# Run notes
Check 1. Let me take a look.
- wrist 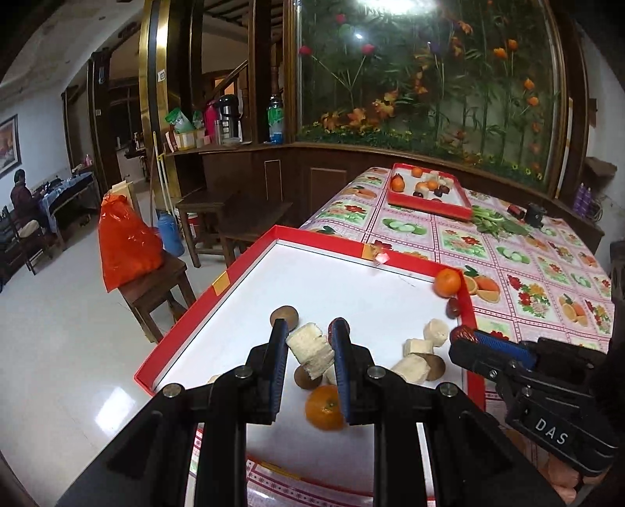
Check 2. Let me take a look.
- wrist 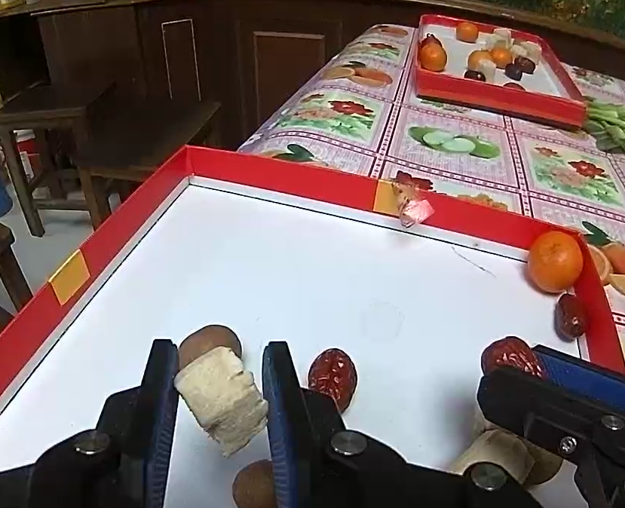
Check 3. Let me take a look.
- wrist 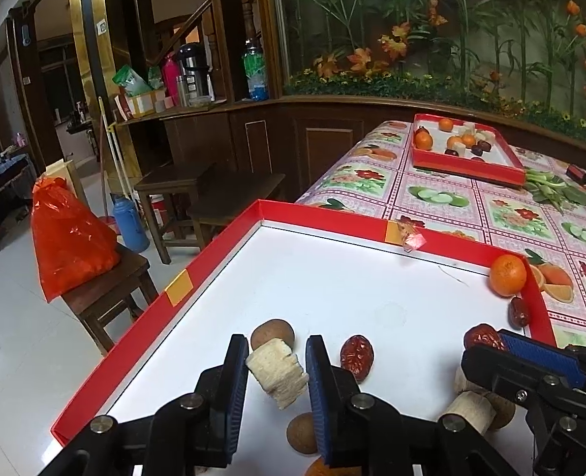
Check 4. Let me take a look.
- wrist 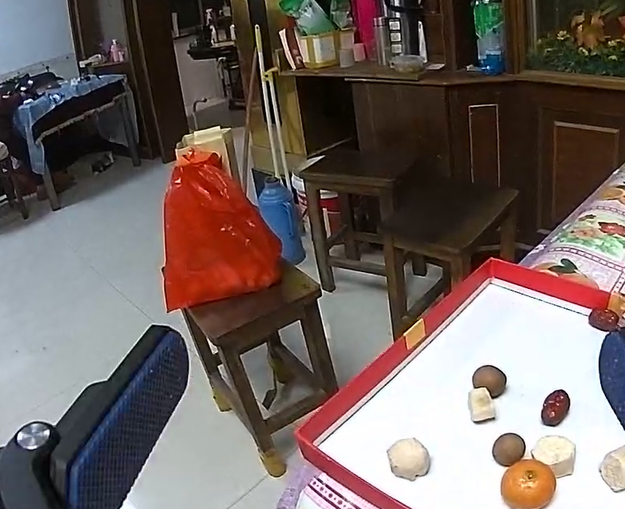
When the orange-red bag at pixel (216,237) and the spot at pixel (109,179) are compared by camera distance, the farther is the spot at pixel (109,179).
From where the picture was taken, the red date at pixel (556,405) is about 30.2 cm away.
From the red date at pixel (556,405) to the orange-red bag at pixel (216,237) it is 79.1 cm.
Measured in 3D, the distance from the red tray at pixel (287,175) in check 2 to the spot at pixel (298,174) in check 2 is 0.8 cm.
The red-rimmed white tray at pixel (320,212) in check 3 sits 27.9 cm from the camera.
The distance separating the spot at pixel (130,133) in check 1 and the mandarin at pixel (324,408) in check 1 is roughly 584.1 cm.
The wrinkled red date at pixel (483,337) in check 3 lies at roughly 11.7 cm from the camera.
